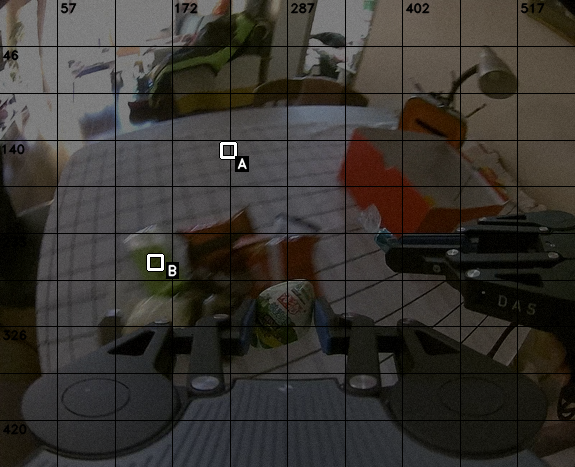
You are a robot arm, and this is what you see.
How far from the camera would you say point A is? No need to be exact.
51 centimetres
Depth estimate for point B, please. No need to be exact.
30 centimetres
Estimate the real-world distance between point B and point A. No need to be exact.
30 centimetres
